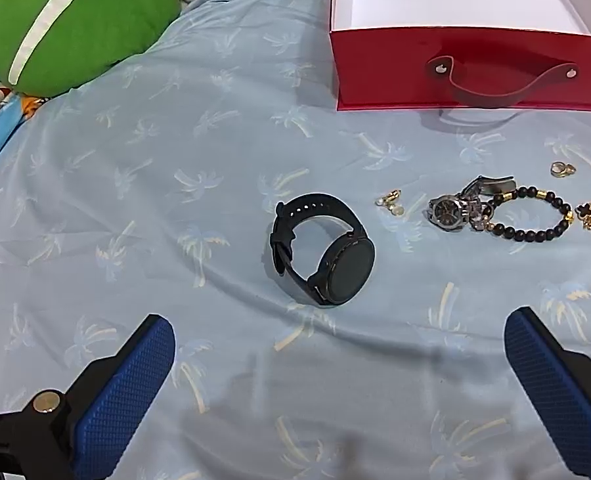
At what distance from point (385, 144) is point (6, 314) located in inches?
15.10

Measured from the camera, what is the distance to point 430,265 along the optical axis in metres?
0.261

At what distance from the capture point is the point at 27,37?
460 millimetres

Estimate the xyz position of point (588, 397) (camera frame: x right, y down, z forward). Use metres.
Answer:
(0.058, 0.035, 0.062)

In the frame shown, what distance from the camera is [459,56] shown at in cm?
30.1

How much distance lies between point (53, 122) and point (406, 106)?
47.5 centimetres

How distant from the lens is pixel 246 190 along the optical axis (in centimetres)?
33.6

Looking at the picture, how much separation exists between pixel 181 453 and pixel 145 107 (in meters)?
0.392

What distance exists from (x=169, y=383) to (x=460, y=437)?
0.181 meters

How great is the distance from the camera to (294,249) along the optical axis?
11.49 inches

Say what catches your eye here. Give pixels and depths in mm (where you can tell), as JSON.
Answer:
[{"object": "empty red box", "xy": [481, 77], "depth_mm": 316}, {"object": "silver watch", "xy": [458, 209], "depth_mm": 271}, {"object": "black bead bracelet", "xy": [530, 215]}, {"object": "black smartwatch", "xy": [326, 251]}, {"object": "green round cushion", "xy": [70, 8], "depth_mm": 483}]

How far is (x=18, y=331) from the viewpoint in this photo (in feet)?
0.945

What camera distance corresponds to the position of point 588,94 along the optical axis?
30.3 cm

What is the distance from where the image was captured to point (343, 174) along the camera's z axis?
0.326 m

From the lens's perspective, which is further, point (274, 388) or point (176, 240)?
point (176, 240)

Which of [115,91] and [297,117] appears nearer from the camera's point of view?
[297,117]

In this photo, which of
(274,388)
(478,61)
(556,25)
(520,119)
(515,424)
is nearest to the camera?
(515,424)

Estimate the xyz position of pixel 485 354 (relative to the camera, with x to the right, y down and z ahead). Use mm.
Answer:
(111, 71, 216)
